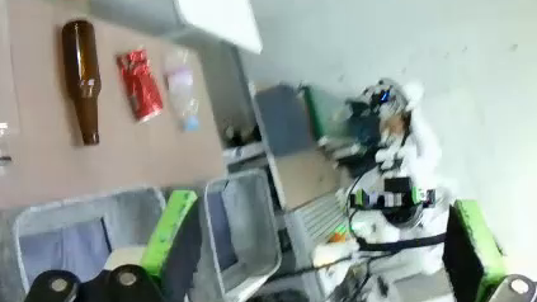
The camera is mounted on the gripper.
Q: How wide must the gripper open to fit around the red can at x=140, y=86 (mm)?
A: approx. 59 mm
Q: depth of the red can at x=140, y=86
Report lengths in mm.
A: approx. 791 mm
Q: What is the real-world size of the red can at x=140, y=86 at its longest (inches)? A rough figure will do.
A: approx. 5 in
